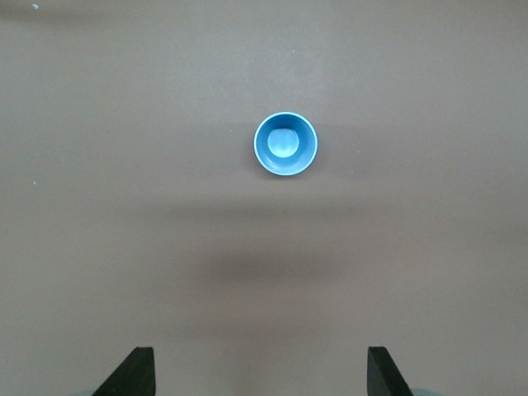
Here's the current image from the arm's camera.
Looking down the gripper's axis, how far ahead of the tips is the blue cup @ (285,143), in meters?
0.404 m.
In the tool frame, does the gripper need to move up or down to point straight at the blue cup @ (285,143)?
Up.
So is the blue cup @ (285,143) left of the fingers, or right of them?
Right.
